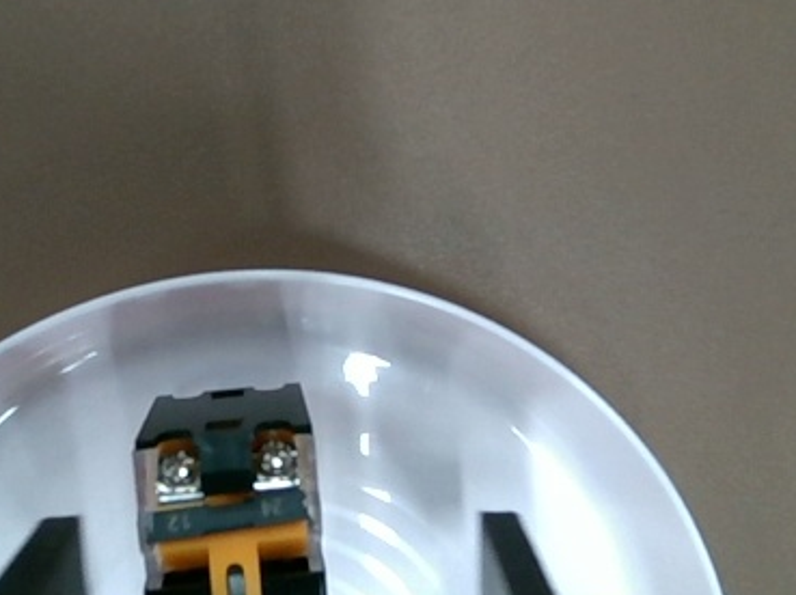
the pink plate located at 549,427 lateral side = Right
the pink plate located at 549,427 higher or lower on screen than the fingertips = Higher
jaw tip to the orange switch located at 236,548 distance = 0.032 meters
